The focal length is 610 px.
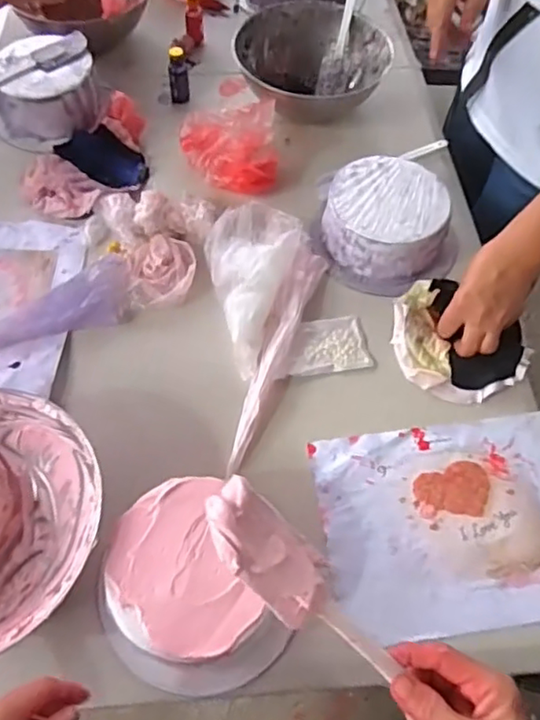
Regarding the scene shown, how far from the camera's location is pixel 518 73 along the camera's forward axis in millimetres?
766

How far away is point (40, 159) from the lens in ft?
2.761

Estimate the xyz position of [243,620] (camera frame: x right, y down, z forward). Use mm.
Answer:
(-22, 209, 507)

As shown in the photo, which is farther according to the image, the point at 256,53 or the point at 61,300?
the point at 256,53

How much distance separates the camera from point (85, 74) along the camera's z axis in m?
0.845

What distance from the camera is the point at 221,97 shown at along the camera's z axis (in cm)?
95.0

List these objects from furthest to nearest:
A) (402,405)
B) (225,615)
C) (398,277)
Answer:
(398,277), (402,405), (225,615)

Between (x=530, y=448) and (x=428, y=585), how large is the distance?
0.632 ft

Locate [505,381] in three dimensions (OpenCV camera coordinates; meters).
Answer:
(0.266, 0.023, 0.701)

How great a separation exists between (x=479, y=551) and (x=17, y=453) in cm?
47.0

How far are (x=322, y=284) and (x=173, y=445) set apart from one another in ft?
0.916

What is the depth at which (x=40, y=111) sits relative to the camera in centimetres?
83.7

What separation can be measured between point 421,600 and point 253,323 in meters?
0.332

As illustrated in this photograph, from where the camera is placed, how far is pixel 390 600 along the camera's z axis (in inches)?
23.21

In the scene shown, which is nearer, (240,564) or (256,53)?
(240,564)

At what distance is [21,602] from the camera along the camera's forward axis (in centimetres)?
57.1

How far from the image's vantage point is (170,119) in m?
0.928

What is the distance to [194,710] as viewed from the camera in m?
1.148

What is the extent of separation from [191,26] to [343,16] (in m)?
0.254

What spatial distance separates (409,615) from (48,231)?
62.0cm

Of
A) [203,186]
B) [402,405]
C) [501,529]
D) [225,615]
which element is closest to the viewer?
[225,615]

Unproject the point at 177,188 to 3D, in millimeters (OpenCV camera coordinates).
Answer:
(-130, -241, 847)

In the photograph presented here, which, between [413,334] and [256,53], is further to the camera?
[256,53]
